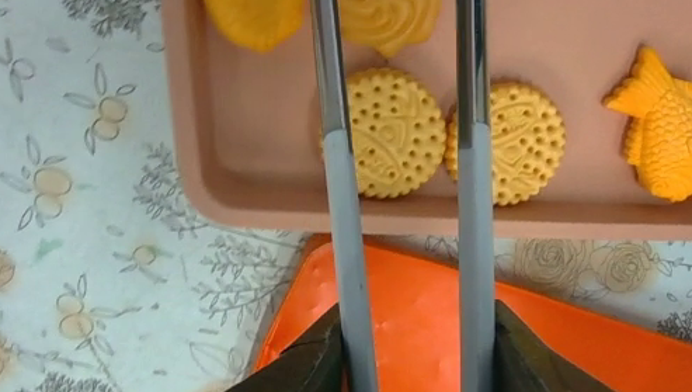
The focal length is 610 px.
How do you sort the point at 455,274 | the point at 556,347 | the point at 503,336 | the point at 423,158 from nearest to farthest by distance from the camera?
the point at 503,336 < the point at 423,158 < the point at 455,274 < the point at 556,347

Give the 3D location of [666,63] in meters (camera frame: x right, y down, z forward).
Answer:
(0.132, -0.055, 0.239)

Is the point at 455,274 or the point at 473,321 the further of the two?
the point at 455,274

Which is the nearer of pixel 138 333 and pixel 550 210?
pixel 550 210

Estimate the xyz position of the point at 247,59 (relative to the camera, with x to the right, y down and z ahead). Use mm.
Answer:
(-34, -48, 227)

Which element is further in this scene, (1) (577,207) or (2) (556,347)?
(2) (556,347)

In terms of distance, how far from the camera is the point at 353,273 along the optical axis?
117 mm

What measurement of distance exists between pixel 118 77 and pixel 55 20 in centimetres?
2.7

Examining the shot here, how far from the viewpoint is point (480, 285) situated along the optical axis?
114 mm

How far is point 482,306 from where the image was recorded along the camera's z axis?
114mm

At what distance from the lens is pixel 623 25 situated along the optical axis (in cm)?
23.4

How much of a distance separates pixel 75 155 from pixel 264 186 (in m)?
0.073

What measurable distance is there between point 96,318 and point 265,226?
0.309 ft

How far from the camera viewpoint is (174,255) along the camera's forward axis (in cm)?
26.0

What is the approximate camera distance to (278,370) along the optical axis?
100 mm

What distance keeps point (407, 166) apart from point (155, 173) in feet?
0.327

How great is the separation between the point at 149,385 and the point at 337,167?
0.200 meters

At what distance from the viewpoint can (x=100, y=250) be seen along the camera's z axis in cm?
25.6

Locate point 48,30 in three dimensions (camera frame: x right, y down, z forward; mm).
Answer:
(-104, -58, 234)

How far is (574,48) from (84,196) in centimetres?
20.0

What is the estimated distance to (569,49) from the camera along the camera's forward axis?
0.235 meters

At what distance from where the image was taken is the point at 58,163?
24.6 centimetres

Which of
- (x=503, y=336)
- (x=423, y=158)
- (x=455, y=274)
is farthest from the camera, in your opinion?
(x=455, y=274)
